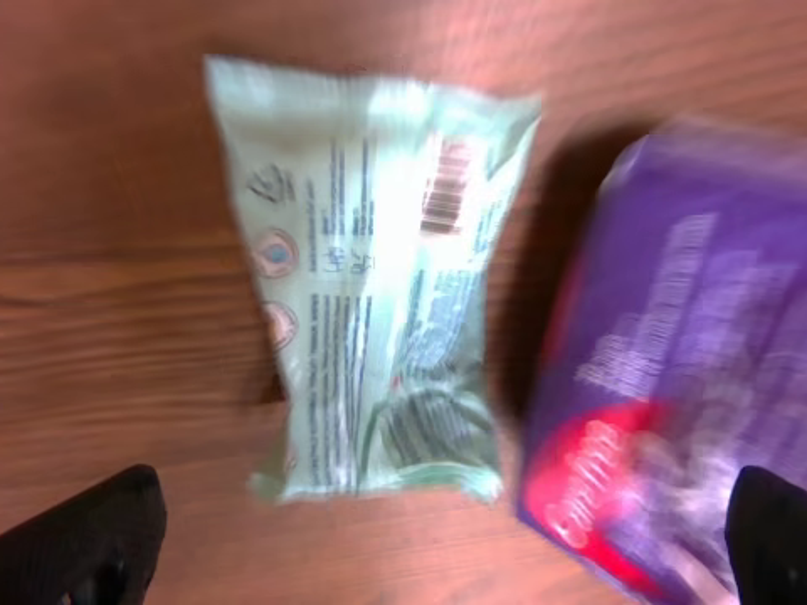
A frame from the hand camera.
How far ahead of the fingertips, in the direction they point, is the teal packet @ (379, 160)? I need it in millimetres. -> The teal packet is 70 mm ahead.
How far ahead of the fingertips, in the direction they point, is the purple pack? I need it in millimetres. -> The purple pack is 29 mm ahead.
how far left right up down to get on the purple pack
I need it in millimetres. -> 69 mm right and 17 mm up.
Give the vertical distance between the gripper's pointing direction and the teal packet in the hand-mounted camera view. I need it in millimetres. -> Approximately 44 mm up.
